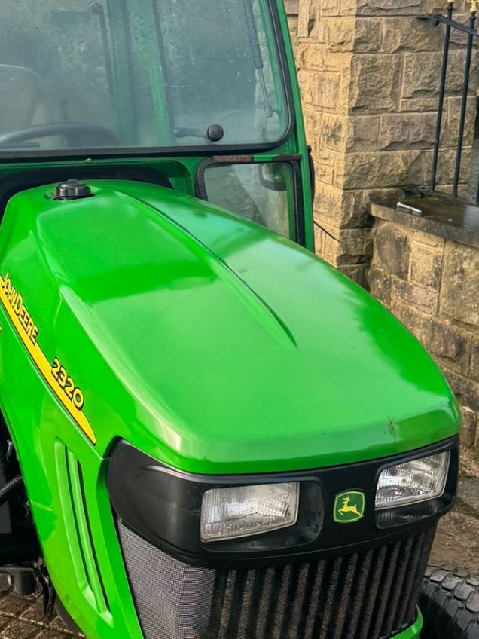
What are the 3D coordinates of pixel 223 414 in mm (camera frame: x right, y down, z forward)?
(-29, 161, 1652)

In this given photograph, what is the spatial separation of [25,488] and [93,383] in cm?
70

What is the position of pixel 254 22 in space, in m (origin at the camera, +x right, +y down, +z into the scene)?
(0.04, -0.88, 2.87)

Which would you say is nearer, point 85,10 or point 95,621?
point 95,621

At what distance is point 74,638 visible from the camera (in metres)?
3.27

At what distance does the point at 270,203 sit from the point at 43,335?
1081 mm

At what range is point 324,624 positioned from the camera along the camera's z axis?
5.99ft

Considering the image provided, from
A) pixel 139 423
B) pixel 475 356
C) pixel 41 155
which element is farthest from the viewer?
pixel 475 356

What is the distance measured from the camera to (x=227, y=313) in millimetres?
1897

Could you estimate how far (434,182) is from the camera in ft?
17.0

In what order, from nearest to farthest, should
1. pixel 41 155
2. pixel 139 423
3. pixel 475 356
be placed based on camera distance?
pixel 139 423, pixel 41 155, pixel 475 356

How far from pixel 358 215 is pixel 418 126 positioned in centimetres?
55

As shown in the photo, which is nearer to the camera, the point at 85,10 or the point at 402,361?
the point at 402,361

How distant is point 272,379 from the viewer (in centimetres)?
174

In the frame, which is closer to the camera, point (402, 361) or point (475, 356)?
point (402, 361)

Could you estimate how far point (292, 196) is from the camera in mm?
2952

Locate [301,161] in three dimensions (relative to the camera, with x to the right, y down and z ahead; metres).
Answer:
(0.18, -0.47, 2.93)

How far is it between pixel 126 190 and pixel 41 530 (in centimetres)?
90

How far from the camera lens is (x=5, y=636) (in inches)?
128

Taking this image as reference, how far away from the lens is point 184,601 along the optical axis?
171 centimetres

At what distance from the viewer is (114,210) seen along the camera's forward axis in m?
2.29

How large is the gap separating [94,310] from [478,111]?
602 cm

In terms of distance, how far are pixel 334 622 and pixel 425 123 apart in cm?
375
